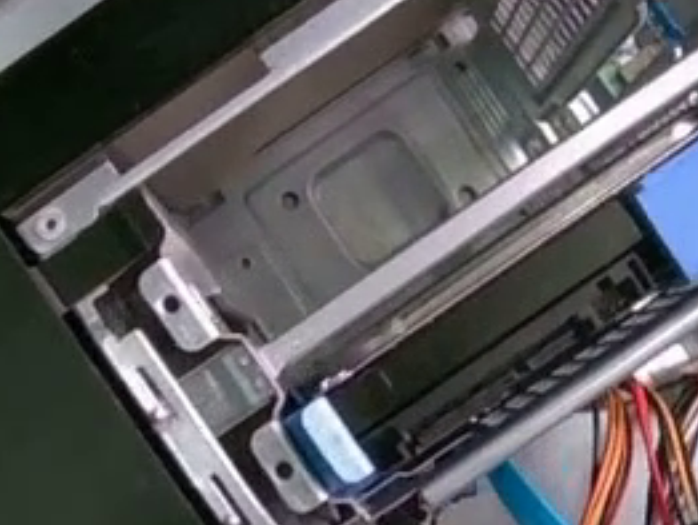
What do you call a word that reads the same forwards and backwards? a palindrome
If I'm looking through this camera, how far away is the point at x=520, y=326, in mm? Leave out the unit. 198
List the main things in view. metal bays, brackets, blue parts, cables, vent slots
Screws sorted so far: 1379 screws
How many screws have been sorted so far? So far, 1379 screws have been sorted.
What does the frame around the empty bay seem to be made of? It seems to be made of bare, silvery metal.
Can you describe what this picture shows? It is a close-up, tilted view into what looks like an open computer case, with an empty metal bay, another bay below it holding something dark with a blue piece at its end, and some coloured cables.
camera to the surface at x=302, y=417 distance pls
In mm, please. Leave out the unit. 185
